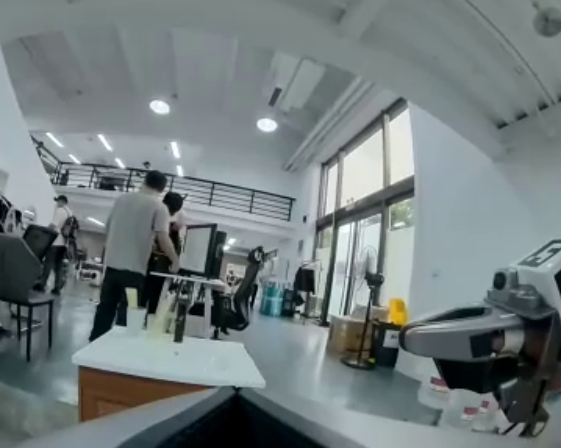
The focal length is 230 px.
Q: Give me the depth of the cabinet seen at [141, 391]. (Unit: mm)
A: 494
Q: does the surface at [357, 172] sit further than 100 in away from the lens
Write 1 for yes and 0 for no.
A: 1
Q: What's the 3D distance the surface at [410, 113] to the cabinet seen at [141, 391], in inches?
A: 171.7
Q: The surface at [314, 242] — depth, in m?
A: 5.943
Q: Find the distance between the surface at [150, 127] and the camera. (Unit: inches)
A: 232.1
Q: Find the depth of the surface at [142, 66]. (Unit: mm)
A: 4667
